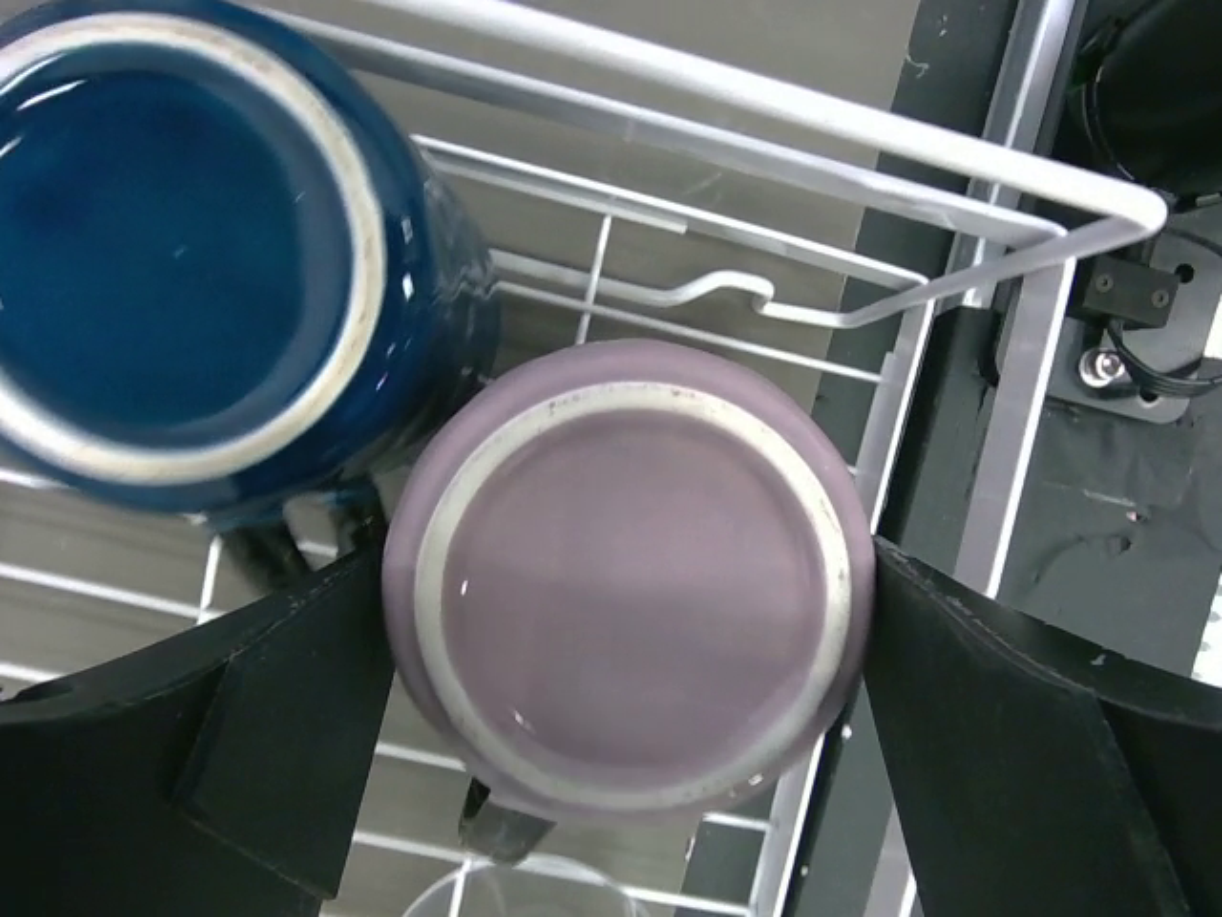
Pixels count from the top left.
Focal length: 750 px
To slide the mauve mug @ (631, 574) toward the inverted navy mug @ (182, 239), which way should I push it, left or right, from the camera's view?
left
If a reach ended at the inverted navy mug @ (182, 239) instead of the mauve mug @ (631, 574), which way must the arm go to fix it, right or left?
right
